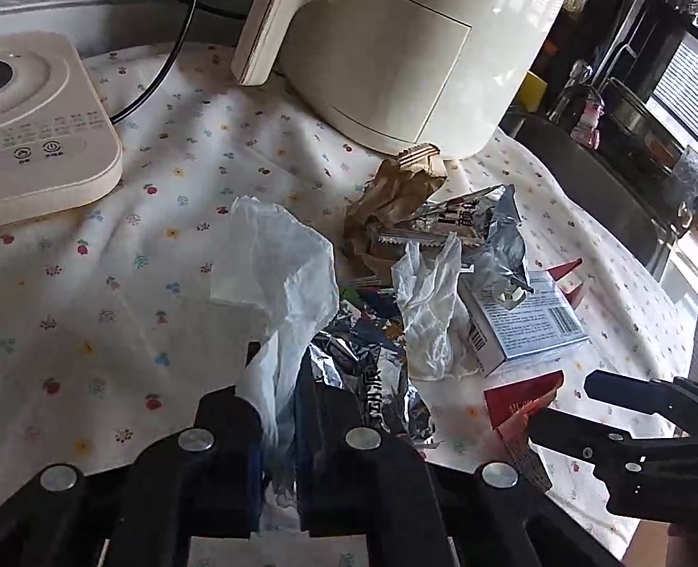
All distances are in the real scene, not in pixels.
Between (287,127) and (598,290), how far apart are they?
310 mm

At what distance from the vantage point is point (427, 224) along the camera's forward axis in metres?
0.24

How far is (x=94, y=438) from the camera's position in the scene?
5.82 inches

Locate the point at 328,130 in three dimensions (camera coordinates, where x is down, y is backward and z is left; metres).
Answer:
(-0.124, -0.346, 0.014)

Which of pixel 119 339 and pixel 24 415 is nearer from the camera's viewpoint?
pixel 24 415

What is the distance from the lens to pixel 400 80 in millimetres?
305

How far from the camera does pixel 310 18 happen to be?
0.32 metres

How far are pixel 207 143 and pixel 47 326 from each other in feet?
0.56

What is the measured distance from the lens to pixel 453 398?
0.23 m

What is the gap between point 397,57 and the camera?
0.29m

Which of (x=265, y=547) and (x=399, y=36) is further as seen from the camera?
(x=399, y=36)

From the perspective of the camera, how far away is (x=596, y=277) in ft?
1.22

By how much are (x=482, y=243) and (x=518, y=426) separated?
0.10 m

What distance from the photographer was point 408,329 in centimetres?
21.9

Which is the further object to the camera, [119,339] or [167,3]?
[167,3]

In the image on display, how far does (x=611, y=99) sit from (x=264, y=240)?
2.691 ft

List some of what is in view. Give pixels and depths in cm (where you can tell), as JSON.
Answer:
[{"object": "cream air fryer", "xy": [418, 19], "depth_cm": 26.9}, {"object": "white crumpled paper wrapper", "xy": [279, 278]}]

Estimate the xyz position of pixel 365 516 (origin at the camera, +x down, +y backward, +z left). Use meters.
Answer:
(0.041, -0.070, -0.004)
